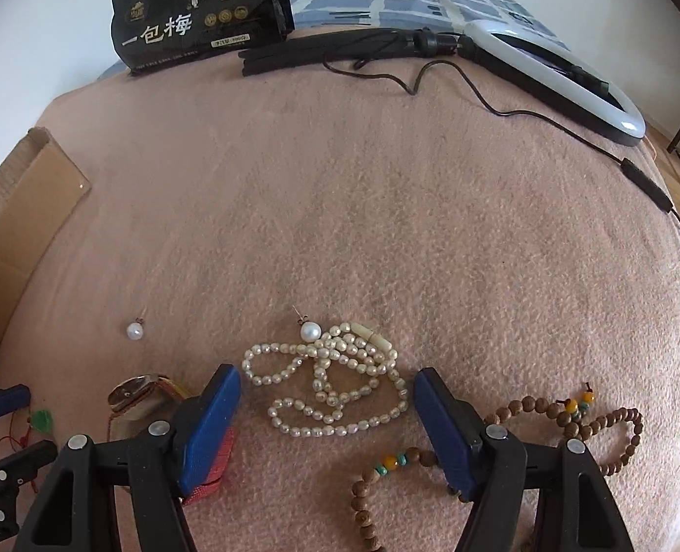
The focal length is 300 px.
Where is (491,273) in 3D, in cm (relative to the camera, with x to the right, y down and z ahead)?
(7.4, -0.2, 13.5)

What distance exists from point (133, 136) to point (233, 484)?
294 millimetres

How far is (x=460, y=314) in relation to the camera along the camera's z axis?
0.127 m

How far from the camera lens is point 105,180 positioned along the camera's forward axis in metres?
0.192

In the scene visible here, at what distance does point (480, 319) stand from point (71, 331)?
235 mm

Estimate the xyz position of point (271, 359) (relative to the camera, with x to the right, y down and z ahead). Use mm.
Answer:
(-29, 36, 124)

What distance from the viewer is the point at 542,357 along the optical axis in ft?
0.377

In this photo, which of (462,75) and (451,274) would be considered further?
(462,75)

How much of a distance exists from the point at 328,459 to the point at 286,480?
0.020 m

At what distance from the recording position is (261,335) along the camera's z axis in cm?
12.9

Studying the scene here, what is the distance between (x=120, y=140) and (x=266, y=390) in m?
0.278

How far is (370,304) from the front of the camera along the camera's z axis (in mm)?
132

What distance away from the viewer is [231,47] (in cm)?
26.5

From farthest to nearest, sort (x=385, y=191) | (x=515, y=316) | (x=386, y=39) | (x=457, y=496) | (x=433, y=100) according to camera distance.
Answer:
(x=386, y=39) → (x=433, y=100) → (x=385, y=191) → (x=515, y=316) → (x=457, y=496)

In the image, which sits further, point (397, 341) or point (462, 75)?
point (462, 75)

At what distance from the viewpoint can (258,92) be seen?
219mm

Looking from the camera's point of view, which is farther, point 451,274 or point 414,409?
point 451,274

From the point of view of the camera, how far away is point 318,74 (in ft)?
0.741

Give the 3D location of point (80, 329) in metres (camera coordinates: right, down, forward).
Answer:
(-0.160, 0.032, 0.134)

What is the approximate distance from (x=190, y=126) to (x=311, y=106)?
10.2cm

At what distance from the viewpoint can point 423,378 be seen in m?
0.102

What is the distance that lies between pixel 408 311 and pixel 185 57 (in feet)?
1.296

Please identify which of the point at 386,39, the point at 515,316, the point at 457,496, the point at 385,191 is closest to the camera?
the point at 457,496
